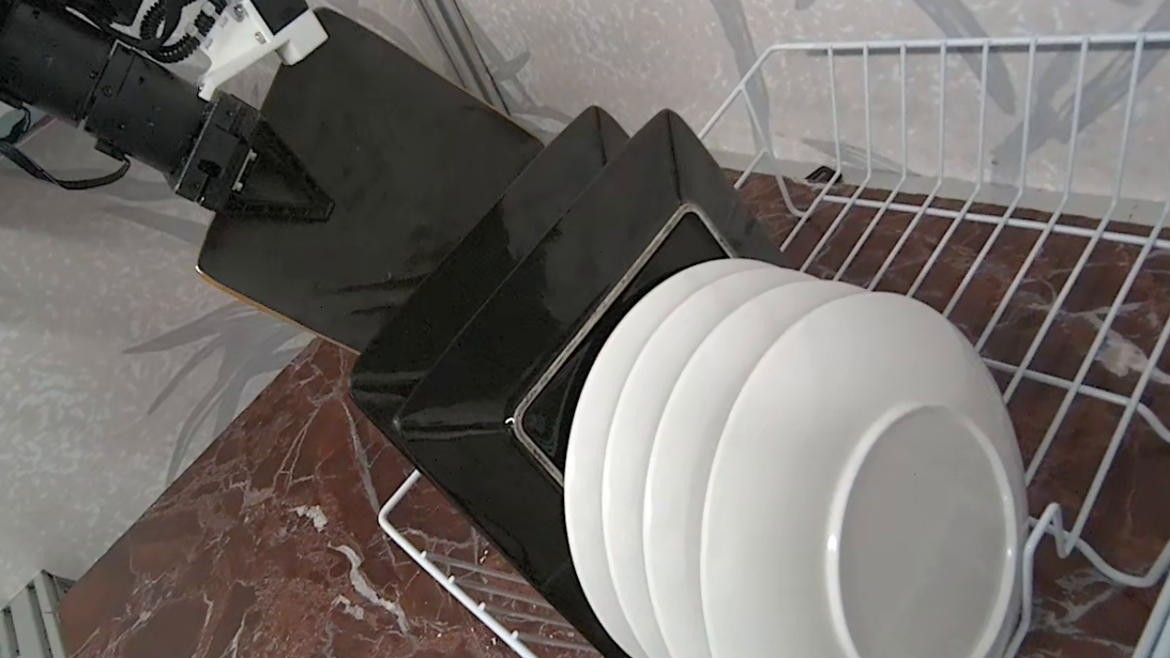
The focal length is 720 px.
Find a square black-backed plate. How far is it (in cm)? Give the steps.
Position in the image: (397, 141)
Endpoints: (278, 313), (433, 73)
Apparent size = sqrt((433 - 278)^2 + (313 - 73)^2) = 286 px
True size: about 20.5 cm
Distance from the camera = focal length * true size / apparent size = 720 * 20.5 / 286 = 51.6 cm
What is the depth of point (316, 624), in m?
0.56
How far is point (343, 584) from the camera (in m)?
0.57
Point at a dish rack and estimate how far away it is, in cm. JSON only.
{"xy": [1153, 297], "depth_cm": 42.5}
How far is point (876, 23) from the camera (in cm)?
53.7
